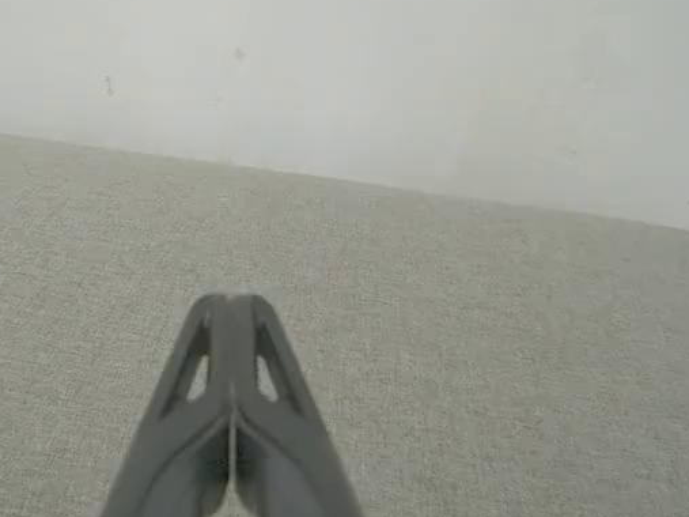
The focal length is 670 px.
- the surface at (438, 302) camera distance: 37.9 cm.
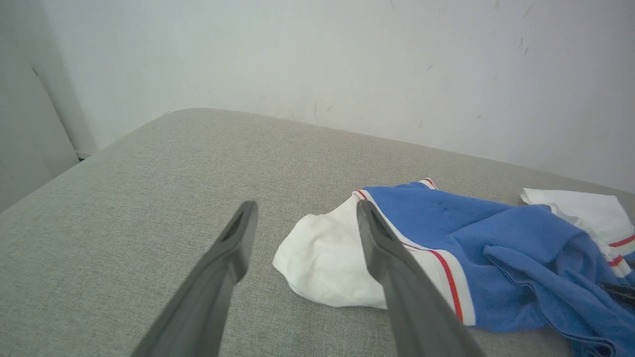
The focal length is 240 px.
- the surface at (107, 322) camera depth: 16.6 cm.
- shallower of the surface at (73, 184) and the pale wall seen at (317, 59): The surface at (73, 184).
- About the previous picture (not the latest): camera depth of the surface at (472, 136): 64.0 cm.
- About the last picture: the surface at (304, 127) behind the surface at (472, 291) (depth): 27.9 cm.
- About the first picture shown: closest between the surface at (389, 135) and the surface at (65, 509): The surface at (65, 509).
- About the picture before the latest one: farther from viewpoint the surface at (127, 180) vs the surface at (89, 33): The surface at (89, 33).
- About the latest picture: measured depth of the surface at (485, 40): 49.0 cm.
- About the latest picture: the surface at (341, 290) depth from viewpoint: 18.1 cm.
